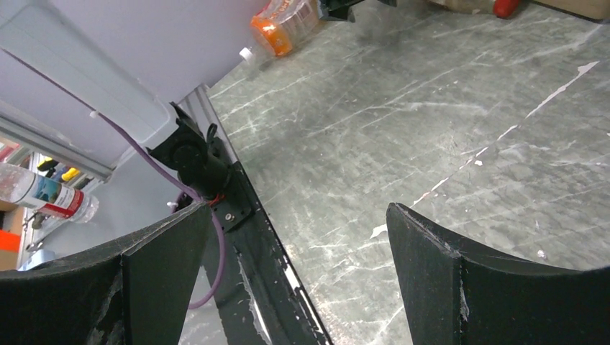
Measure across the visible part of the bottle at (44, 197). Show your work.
Physical size ≈ 6.5 cm
Edges: (40, 212), (50, 180)
Apparent size = sqrt((50 - 40)^2 + (212 - 180)^2) = 34 px
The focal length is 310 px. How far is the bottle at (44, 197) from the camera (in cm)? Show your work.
Depth = focal length * physical size / apparent size = 310 * 6.5 / 34 = 59.3 cm
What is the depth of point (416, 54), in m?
0.48
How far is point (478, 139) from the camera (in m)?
0.37
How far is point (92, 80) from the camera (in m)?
0.33
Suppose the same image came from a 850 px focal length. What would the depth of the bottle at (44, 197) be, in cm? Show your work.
Depth = focal length * physical size / apparent size = 850 * 6.5 / 34 = 162.5 cm
